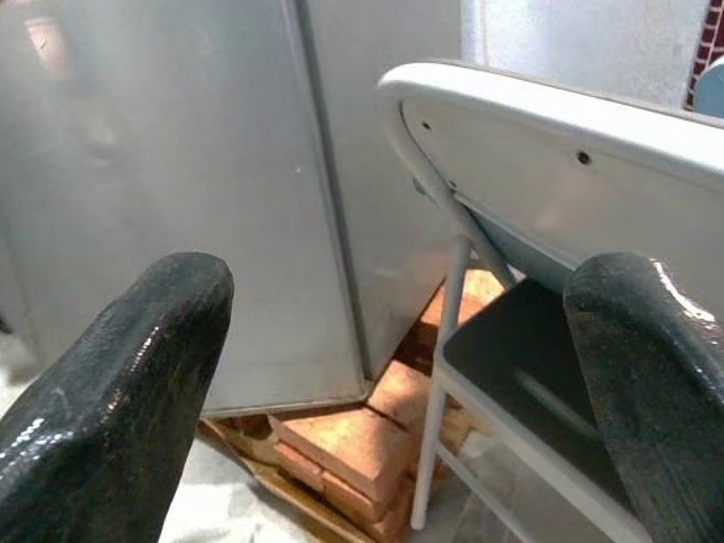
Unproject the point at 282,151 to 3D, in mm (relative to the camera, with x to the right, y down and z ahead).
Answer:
(-85, -127, 553)

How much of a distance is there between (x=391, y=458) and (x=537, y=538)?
218 millimetres

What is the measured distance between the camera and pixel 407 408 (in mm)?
826

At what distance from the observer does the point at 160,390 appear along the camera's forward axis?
7.0 centimetres

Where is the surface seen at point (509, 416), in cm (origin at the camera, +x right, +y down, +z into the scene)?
(14.6, 14.3, 53.2)

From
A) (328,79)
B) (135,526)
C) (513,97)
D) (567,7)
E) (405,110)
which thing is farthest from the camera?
(567,7)

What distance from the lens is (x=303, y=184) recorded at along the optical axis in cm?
58.0

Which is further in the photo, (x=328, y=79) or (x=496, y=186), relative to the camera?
(x=328, y=79)

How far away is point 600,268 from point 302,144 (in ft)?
1.61

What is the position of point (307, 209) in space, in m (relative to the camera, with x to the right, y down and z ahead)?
(-0.063, -0.071, 0.600)

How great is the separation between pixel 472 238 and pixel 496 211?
5.28 inches

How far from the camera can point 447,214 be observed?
1.696ft

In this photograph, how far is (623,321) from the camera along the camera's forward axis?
8.1cm

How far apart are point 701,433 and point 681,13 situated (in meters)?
0.78

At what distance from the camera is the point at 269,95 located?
1.693ft

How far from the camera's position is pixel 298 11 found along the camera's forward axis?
1.564 ft

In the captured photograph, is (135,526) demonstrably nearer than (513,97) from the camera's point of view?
Yes

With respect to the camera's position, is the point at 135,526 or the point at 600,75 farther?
the point at 600,75

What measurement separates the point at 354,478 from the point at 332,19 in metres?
0.61

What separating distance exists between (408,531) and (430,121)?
0.74 m

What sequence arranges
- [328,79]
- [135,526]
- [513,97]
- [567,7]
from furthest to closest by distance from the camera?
[567,7] → [328,79] → [513,97] → [135,526]

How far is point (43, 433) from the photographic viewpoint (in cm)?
5.6

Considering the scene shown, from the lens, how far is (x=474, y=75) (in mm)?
299
